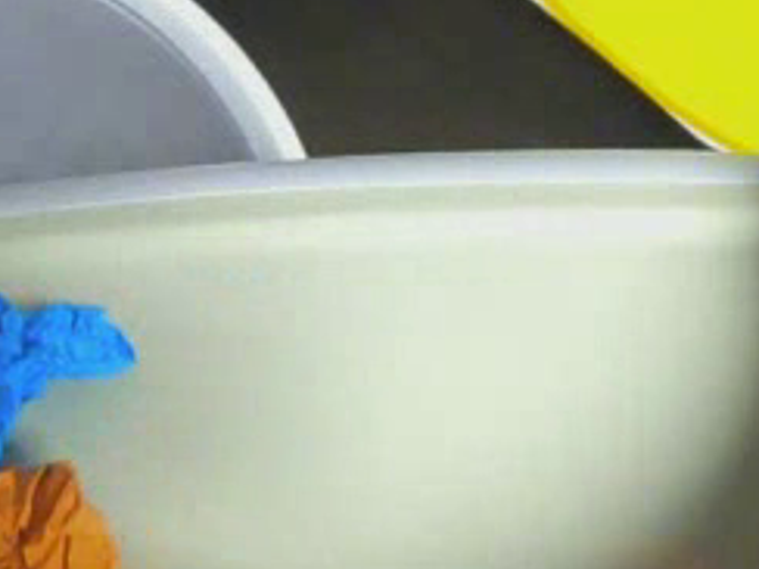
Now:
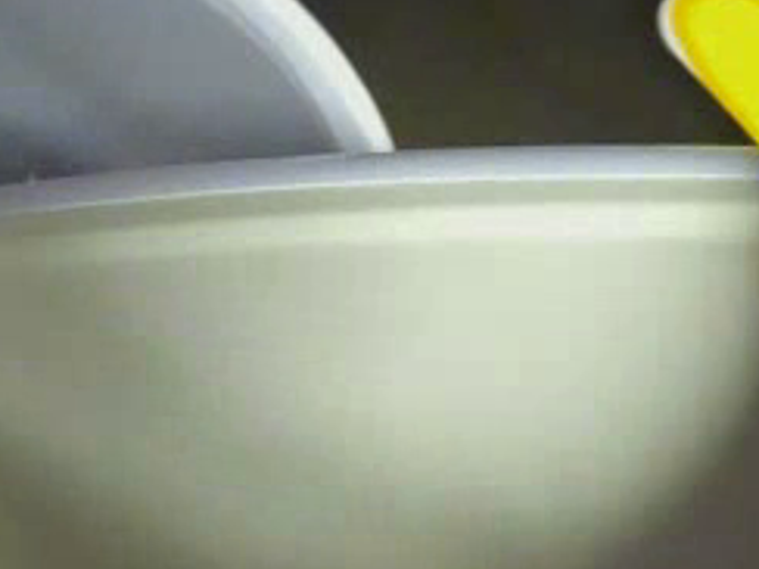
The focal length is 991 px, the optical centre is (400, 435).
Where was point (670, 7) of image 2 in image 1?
out of view
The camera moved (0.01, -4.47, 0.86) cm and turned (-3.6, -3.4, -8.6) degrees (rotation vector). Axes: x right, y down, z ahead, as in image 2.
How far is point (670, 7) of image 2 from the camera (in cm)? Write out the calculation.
Match in image 1: out of view, so can't triangulate
Depth: about 28.0 cm
